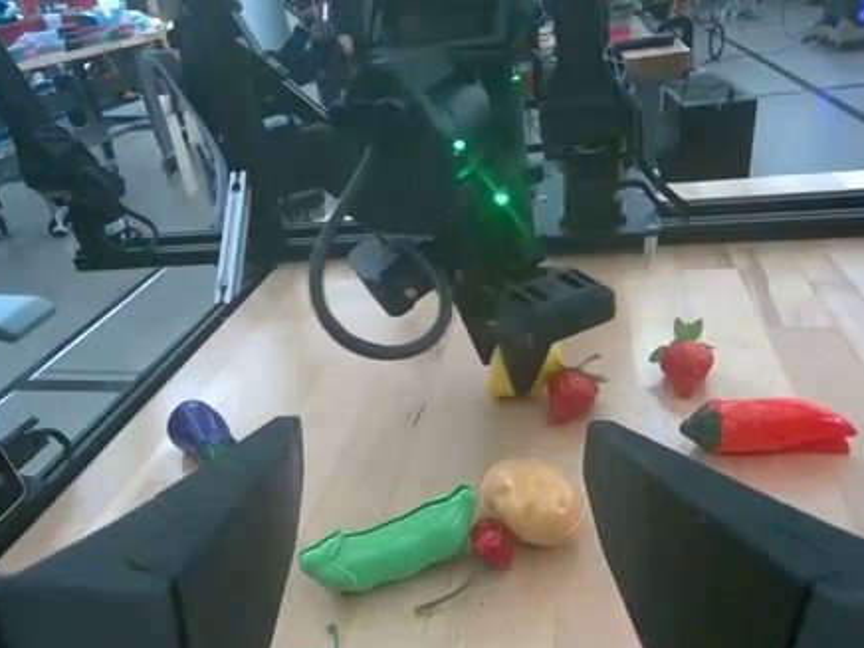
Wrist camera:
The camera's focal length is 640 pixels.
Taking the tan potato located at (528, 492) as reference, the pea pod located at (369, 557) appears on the left side in the photo.
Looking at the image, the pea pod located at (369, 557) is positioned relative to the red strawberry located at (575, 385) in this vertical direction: down.
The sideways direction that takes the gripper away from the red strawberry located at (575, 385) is left.
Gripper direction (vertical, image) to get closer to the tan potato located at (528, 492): down.
